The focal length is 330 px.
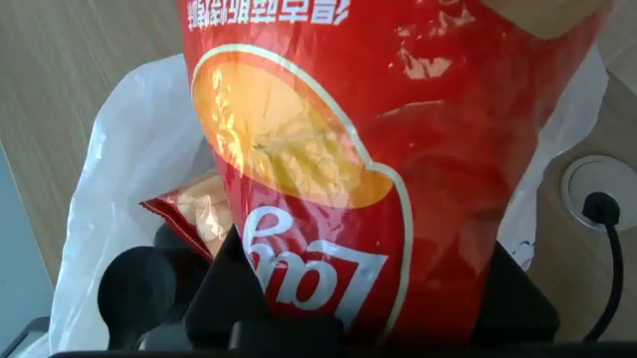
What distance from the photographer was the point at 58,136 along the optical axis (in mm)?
275

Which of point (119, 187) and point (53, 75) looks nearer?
point (119, 187)

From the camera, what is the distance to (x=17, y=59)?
30.2cm

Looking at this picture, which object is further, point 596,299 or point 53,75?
point 53,75

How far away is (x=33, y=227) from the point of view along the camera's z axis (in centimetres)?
25.3

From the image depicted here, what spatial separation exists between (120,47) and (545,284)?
39.5 cm

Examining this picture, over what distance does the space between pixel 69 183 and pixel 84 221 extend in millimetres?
69

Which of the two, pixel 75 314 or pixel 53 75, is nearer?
pixel 75 314

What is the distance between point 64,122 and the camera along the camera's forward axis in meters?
0.278

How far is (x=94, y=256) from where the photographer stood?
0.215m

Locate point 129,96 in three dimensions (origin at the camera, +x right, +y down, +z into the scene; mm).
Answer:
(-132, -58, 228)

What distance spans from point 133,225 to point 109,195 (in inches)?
1.01

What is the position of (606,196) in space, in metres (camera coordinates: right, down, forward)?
(0.208, 0.013, 0.232)

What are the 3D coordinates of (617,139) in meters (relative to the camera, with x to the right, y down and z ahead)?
(0.225, -0.029, 0.242)

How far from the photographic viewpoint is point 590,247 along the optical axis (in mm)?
226

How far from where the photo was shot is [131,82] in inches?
9.17

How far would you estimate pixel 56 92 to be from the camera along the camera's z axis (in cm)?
28.8

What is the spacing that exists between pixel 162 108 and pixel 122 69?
104mm

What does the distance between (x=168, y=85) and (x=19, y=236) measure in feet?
0.560

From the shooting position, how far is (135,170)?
0.721 ft

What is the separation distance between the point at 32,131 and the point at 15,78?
0.063 meters
